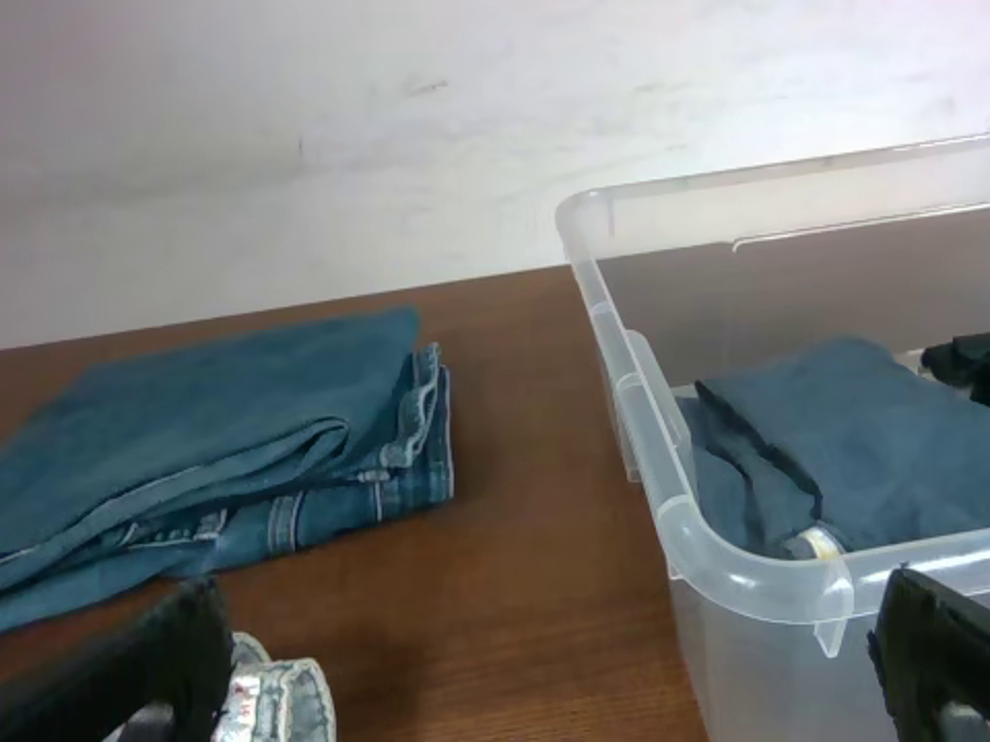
<question>If this picture were projected onto a screen, which side would the jeans near (238, 446) be on for the audience in front: right or left?</question>
<answer>Left</answer>
<question>Was the camera aimed too far left to have the container near (908, 246) centred?</question>
<answer>Yes</answer>
